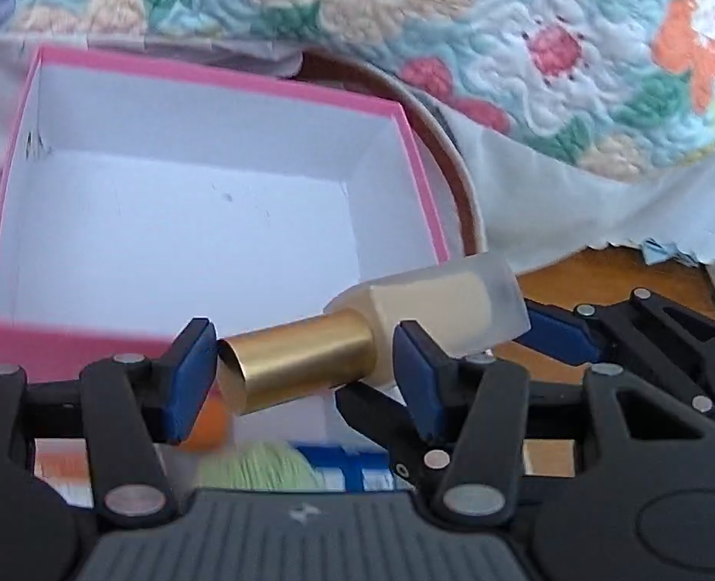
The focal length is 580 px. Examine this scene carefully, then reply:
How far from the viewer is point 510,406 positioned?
0.09 metres

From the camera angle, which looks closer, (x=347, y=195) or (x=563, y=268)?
(x=347, y=195)

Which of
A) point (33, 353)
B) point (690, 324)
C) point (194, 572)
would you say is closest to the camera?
point (194, 572)

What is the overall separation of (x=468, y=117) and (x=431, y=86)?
41 mm

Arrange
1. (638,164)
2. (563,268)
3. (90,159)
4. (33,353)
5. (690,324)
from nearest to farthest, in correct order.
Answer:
(690,324) < (33,353) < (90,159) < (638,164) < (563,268)

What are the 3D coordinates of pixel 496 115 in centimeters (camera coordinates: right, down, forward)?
(11.5, -13.9, 44.5)

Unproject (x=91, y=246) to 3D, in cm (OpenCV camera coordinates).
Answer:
(-19.3, -2.8, 39.0)

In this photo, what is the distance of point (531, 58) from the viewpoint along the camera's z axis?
397 mm

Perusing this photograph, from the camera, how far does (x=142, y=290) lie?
39.3 centimetres

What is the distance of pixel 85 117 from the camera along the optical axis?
38.3 cm

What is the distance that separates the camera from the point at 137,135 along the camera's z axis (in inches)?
16.32

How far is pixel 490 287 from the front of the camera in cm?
20.1

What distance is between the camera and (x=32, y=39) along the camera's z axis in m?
0.34

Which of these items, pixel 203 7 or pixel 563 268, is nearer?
pixel 203 7

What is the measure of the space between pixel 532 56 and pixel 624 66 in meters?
0.07

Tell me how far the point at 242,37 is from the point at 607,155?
0.32 m

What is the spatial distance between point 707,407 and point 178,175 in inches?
16.34

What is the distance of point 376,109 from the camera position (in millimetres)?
442

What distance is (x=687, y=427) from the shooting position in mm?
79

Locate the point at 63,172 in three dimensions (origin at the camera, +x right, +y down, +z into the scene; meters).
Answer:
(-0.229, -0.087, 0.402)

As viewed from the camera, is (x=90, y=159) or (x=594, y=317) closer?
(x=594, y=317)

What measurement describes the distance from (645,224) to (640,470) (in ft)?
2.28

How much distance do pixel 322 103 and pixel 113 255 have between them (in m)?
0.20
